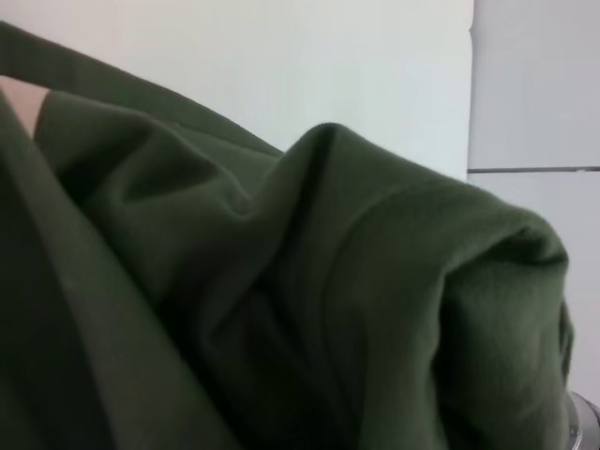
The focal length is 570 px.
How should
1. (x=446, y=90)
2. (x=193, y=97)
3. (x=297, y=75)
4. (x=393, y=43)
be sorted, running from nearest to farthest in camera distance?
(x=193, y=97)
(x=297, y=75)
(x=393, y=43)
(x=446, y=90)

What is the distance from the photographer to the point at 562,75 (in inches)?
27.94

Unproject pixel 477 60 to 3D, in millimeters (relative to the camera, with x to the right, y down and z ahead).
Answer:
(243, -224, 764)

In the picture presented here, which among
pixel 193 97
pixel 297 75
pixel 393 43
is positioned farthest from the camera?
pixel 393 43

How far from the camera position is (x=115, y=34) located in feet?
0.81

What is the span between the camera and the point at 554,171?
0.71 metres

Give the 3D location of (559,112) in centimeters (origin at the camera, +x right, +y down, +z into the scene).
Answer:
(32.6, -14.3, 71.0)

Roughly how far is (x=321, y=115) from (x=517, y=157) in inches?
16.59

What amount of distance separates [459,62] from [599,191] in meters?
0.23

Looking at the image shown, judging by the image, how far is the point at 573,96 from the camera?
2.305ft

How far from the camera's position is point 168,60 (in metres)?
0.27

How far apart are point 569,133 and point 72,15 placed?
63.8 cm

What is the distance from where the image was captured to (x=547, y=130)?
716 millimetres

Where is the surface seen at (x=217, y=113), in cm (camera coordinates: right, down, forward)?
(-4.0, -6.0, 30.1)

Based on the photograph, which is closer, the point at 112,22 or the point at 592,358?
the point at 112,22

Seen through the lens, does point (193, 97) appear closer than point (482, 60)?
Yes

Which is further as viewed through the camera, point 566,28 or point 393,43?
point 566,28

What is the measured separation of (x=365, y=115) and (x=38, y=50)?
301 millimetres

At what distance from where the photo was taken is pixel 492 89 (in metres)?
0.75

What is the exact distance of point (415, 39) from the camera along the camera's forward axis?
574mm

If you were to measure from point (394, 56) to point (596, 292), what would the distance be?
39.0cm

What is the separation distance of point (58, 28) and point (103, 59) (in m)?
0.02

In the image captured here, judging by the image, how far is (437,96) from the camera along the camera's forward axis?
0.64 m
